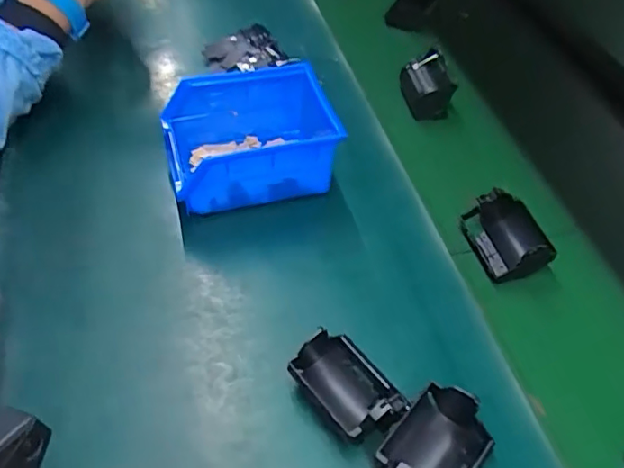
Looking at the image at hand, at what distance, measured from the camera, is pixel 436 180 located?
598 mm

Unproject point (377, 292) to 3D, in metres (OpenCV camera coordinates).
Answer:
(0.050, 0.045, 0.437)

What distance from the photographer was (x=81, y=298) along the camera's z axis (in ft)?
1.434

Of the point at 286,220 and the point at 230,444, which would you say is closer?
the point at 230,444

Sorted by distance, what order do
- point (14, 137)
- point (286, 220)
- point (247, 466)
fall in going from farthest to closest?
point (14, 137) > point (286, 220) > point (247, 466)

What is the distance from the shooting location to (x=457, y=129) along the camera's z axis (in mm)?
596

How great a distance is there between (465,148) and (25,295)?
430 millimetres

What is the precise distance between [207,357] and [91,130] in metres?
0.316

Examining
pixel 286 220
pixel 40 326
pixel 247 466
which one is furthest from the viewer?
pixel 286 220

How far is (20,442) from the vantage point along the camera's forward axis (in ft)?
0.779

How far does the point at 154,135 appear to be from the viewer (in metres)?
0.600

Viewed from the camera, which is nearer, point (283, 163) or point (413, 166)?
point (283, 163)

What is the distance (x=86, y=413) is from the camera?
0.369 meters

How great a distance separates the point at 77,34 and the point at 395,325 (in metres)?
0.408

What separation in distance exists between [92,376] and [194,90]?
249 mm

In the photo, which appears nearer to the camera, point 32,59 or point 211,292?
point 211,292

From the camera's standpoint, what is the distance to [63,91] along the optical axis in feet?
1.971

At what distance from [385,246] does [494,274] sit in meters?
0.093

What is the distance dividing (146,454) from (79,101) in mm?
399

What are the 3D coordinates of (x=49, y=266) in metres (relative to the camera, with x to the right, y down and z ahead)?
(-0.211, 0.026, 0.460)

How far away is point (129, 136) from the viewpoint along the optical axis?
601 mm

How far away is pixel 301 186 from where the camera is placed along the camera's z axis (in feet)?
1.618

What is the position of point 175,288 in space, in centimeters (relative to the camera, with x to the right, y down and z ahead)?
(-10.6, 4.2, 44.2)
